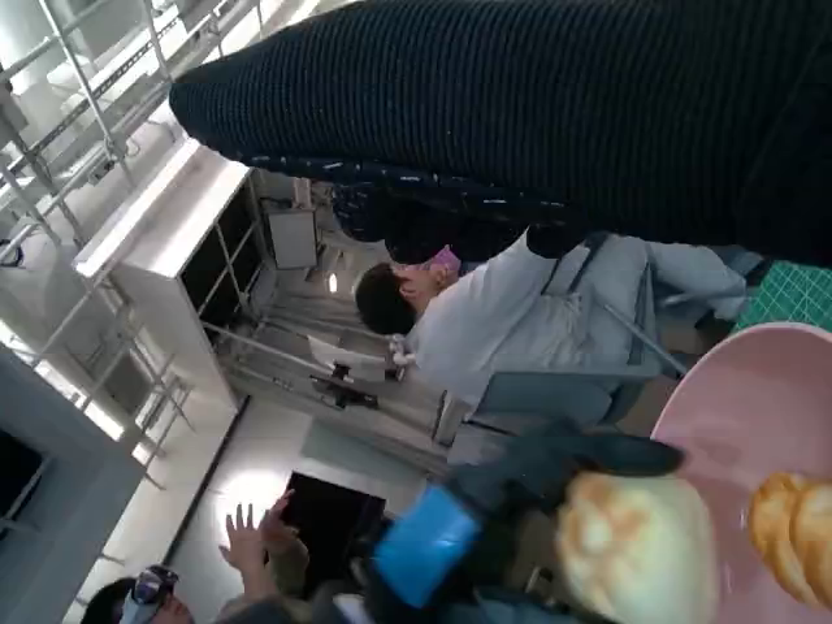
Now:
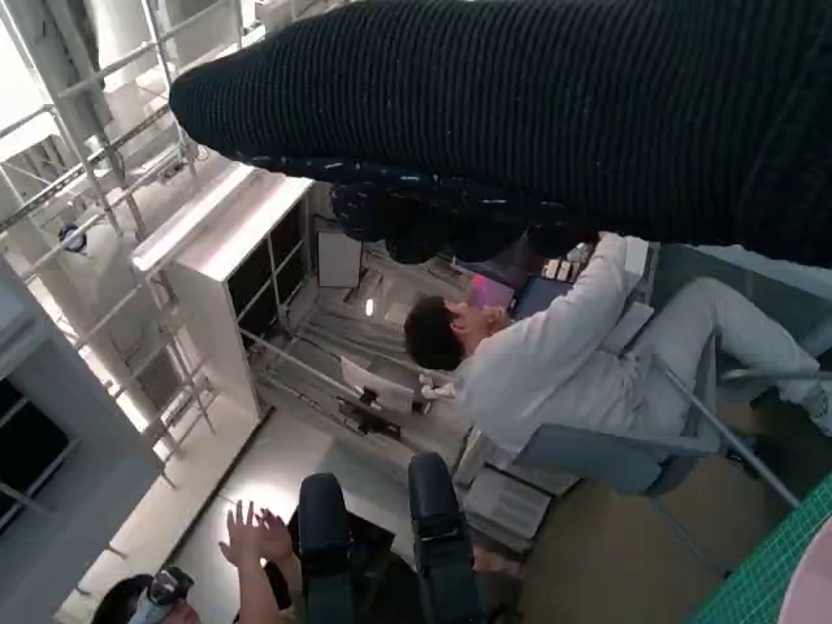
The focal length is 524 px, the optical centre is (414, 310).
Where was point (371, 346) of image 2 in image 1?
[338, 322]
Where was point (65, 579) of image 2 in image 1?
[63, 594]
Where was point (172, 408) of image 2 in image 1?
[145, 411]
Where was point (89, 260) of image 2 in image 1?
[29, 274]
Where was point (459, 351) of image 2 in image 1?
[412, 313]
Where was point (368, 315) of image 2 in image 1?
[332, 291]
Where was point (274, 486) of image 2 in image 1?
[262, 472]
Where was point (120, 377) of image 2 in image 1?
[84, 388]
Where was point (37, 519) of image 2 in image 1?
[23, 540]
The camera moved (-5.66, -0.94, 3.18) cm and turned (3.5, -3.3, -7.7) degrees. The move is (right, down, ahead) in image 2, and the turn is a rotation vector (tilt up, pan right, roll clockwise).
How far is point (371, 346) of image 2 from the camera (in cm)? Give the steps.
Match in image 1: (338, 322)
Lens distortion: small
Without the rotation = (338, 322) rotated by (-3.5, 3.3, 7.7) degrees = (365, 346)
Parallax in x = 365 - 371 = -6 px, too small to triangulate
Depth by eye ~ 524.1 cm
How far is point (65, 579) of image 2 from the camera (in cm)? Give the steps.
Match in image 1: (63, 594)
Lens distortion: small
Without the rotation = (63, 594) rotated by (-3.5, 3.3, 7.7) degrees = (59, 577)
Parallax in x = 59 - 65 = -6 px, too small to triangulate
Depth by eye ~ 296.1 cm
